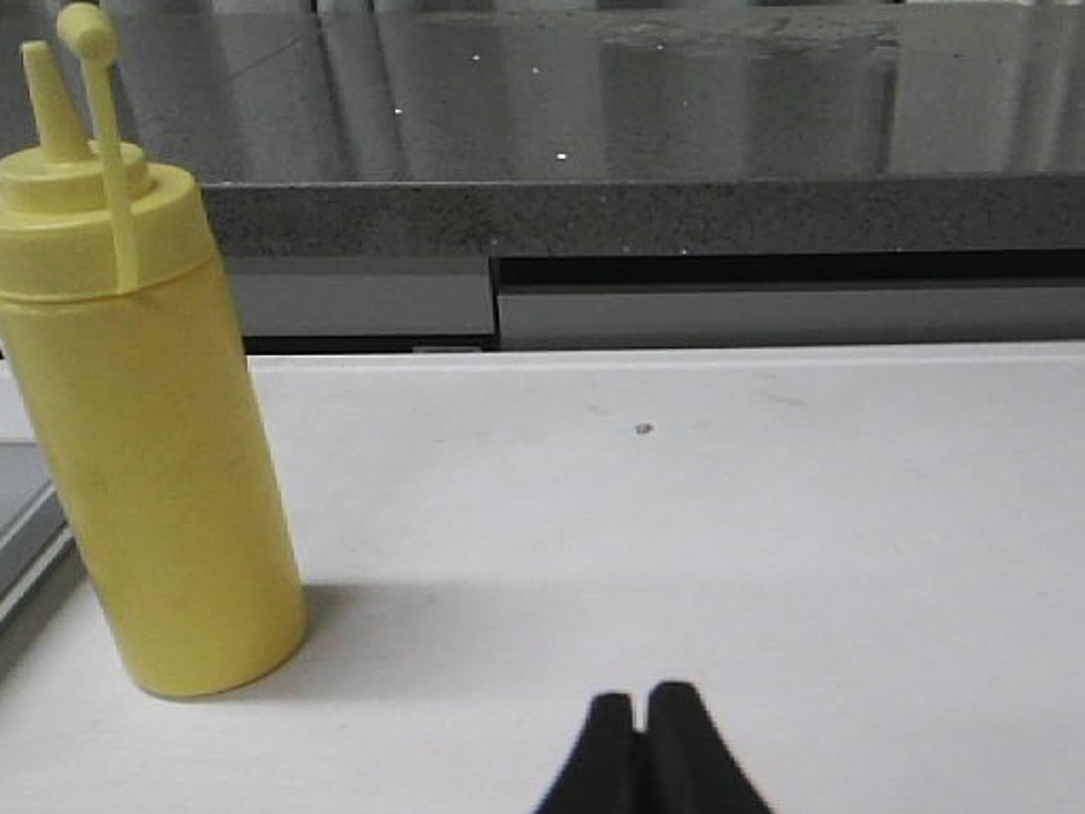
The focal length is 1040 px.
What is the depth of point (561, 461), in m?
0.480
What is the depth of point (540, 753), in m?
0.328
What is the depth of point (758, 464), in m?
0.475
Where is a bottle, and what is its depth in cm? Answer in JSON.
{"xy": [102, 275], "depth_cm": 27.0}
